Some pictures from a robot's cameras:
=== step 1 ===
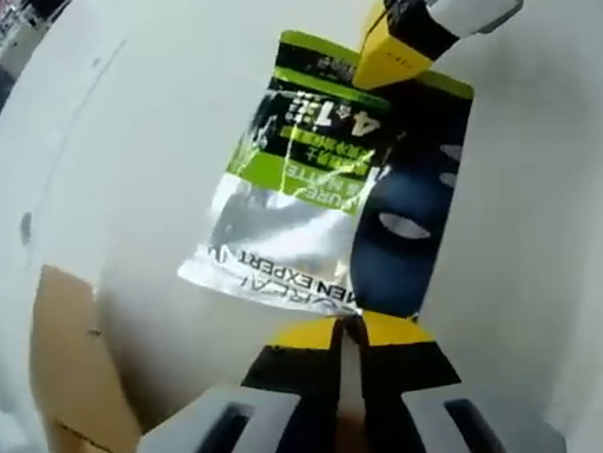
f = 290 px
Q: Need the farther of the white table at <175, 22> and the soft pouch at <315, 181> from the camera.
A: The white table
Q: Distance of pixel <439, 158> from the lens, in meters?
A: ~0.134 m
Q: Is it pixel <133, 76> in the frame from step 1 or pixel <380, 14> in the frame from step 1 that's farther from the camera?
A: Pixel <133, 76> in the frame from step 1
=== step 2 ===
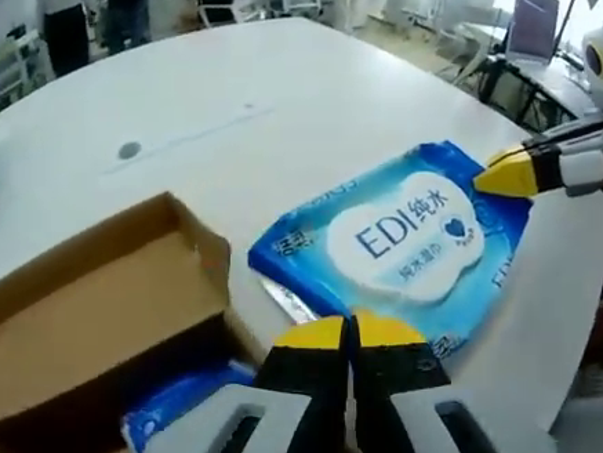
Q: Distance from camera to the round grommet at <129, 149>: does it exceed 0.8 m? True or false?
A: False
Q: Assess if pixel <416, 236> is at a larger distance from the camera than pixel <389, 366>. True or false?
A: True
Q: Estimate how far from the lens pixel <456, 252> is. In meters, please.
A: ~0.154 m
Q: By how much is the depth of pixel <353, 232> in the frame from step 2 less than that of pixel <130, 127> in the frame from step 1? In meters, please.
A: 0.040 m
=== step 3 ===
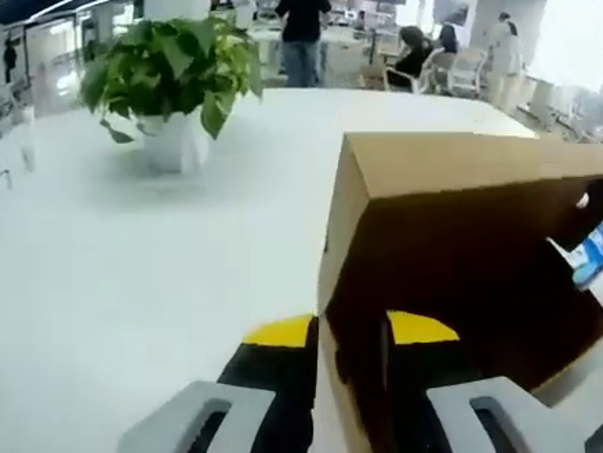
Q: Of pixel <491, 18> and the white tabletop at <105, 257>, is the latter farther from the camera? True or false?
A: False
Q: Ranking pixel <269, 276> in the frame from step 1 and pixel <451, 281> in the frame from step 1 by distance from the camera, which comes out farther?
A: Pixel <269, 276> in the frame from step 1
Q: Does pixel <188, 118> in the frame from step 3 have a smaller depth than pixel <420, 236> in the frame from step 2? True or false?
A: False
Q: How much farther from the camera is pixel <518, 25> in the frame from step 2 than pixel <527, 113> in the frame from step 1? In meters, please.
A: 0.307 m
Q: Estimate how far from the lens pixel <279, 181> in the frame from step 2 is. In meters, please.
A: ~0.350 m
